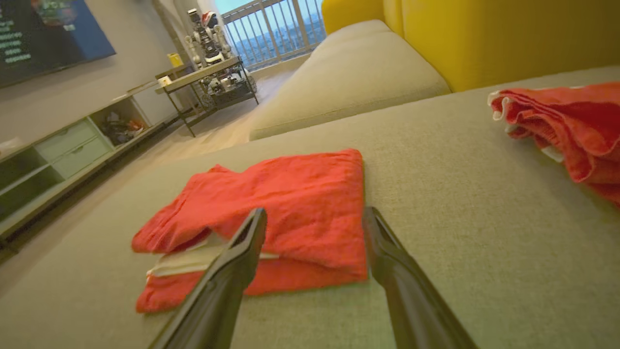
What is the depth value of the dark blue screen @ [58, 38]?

I'd estimate 73.9 in.

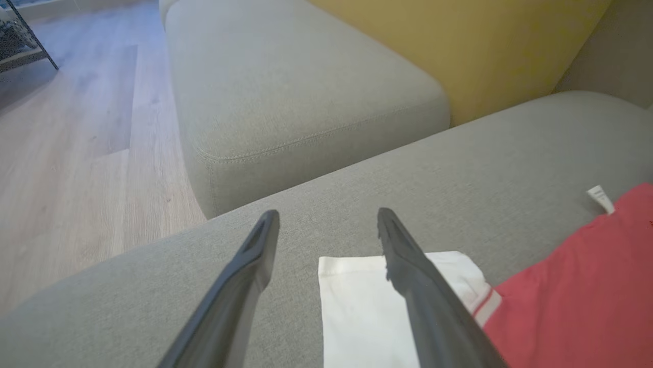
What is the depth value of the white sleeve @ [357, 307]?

I'd estimate 8.1 in.

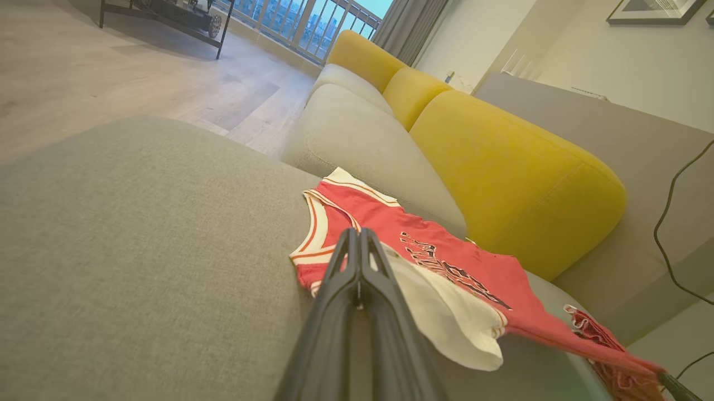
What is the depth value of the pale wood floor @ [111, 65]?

I'd estimate 44.8 in.

